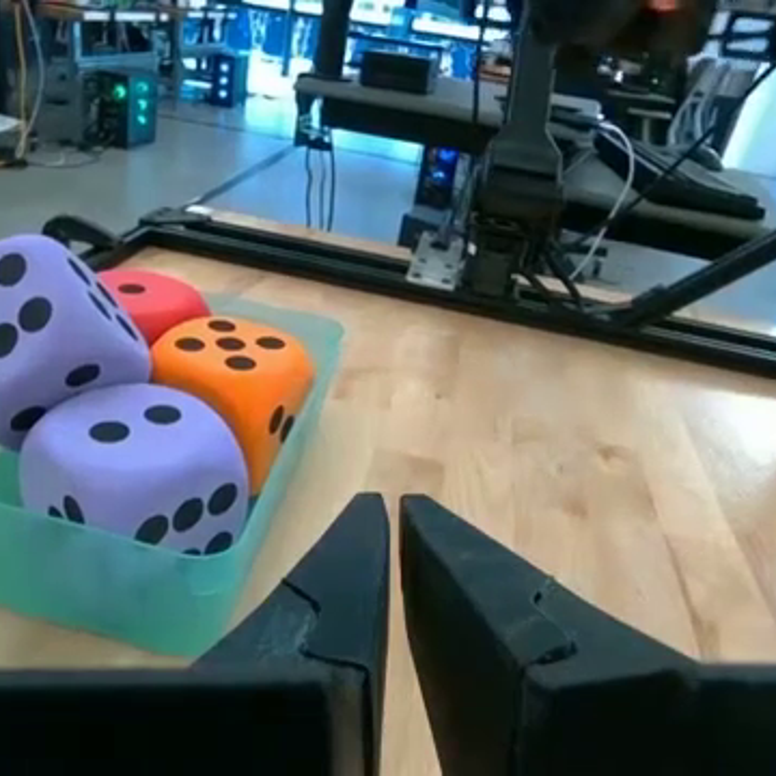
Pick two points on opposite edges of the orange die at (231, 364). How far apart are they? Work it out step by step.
Physical size: about 9.0 cm
Endpoints: (191, 318), (288, 431)
Size in pixels = sqrt((288 - 191)^2 + (431 - 318)^2) = 149 px
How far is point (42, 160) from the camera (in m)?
3.95
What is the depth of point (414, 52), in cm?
111.8
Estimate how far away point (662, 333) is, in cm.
69.9
